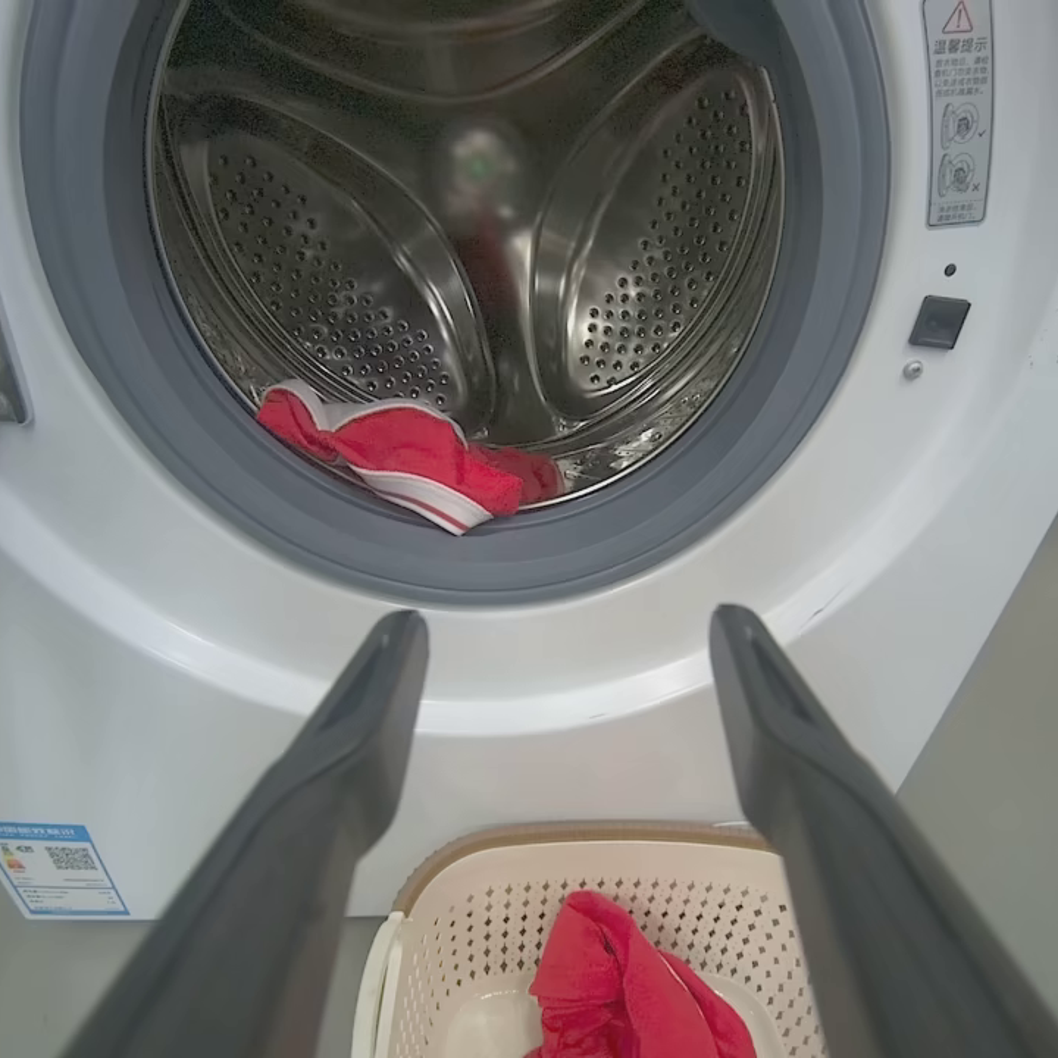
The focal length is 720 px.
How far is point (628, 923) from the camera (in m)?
0.480
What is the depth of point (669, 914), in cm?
51.0
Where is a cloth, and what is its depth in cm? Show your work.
Pixel: (465, 482)
Opposite edges: (264, 396), (522, 505)
Size in the image = √((522 - 264)² + (505 - 396)²) = 280 px
Physical size ≈ 15.9 cm
Distance = focal length × physical size / size in the image = 720 × 15.9 / 280 = 40.9 cm
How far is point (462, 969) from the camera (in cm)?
49.5
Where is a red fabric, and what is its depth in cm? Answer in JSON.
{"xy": [628, 1004], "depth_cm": 44.9}
